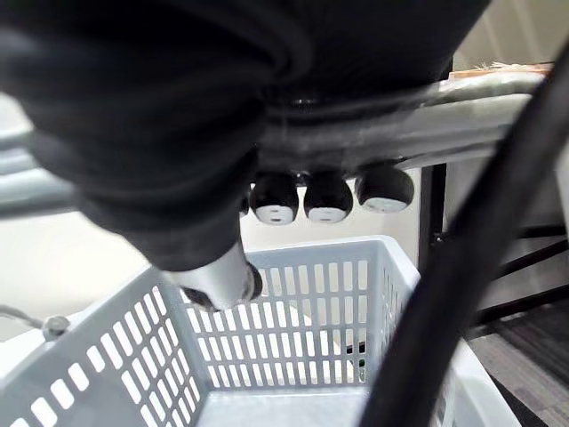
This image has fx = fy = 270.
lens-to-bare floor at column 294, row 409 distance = 12.1 in
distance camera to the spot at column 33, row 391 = 6.3 in
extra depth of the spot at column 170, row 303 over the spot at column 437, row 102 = 8.8 in
